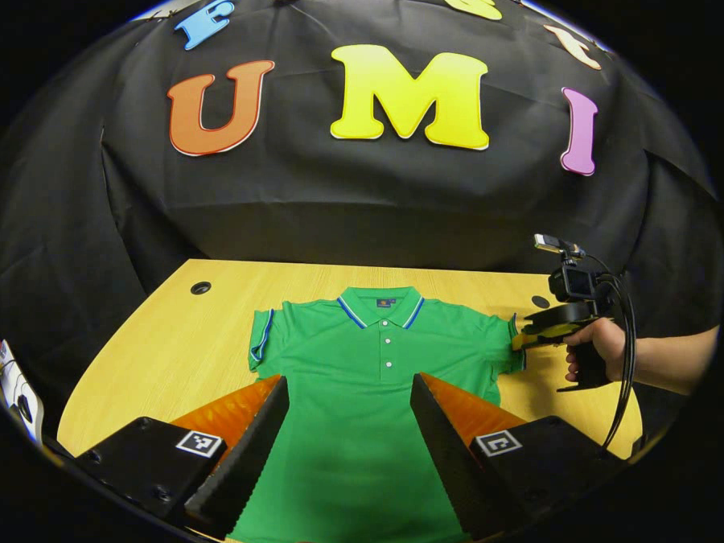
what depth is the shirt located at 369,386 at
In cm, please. It's roughly 32.1 cm from the lens.
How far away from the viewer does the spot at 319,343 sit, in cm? That's 39.6 cm.
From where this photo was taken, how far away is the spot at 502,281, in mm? About 579 mm.
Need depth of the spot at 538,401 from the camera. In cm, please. That's 27.4 cm.
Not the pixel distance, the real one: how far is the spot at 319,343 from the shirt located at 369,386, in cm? Roughly 11.9 cm.
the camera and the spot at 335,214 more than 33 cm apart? Yes
